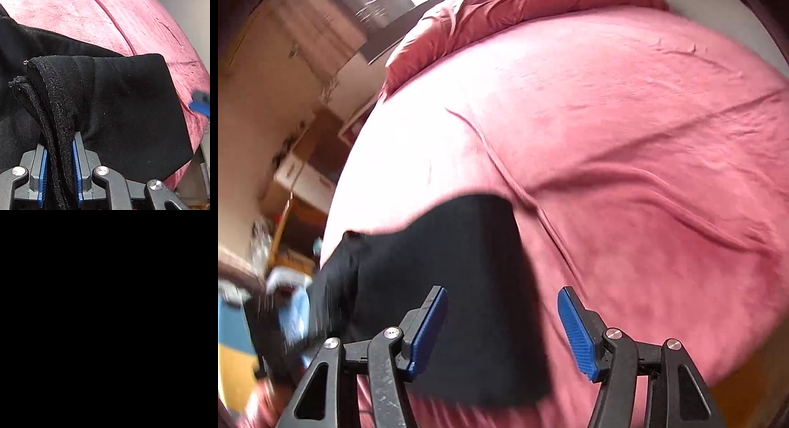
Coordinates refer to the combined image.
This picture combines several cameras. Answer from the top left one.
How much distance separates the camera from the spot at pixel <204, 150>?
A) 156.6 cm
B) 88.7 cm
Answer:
A
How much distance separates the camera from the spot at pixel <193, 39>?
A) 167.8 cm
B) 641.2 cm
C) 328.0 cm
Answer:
A
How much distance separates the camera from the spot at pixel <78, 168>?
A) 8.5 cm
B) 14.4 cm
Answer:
A
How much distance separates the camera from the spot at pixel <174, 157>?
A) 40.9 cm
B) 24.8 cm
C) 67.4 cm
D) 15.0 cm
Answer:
B
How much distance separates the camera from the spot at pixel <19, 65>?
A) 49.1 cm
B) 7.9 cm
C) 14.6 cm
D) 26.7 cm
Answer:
C
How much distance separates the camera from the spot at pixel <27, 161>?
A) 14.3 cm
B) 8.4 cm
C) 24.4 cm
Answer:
B
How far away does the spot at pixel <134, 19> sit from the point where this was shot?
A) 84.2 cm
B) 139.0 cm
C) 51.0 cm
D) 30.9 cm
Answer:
C
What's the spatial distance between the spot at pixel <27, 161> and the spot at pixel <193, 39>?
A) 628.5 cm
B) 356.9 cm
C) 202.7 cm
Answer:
C
